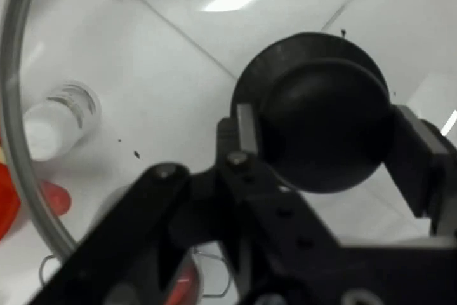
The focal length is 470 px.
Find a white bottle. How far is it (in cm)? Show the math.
Location: (56, 119)
Edges: (42, 99), (76, 143)
Apparent size = sqrt((76 - 42)**2 + (143 - 99)**2) = 56 px
Physical size ~ 3.6 cm
Depth = focal length * physical size / apparent size = 470 * 3.6 / 56 = 30.2 cm
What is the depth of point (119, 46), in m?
0.347
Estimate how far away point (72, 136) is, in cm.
30.2
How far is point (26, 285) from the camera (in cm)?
39.3
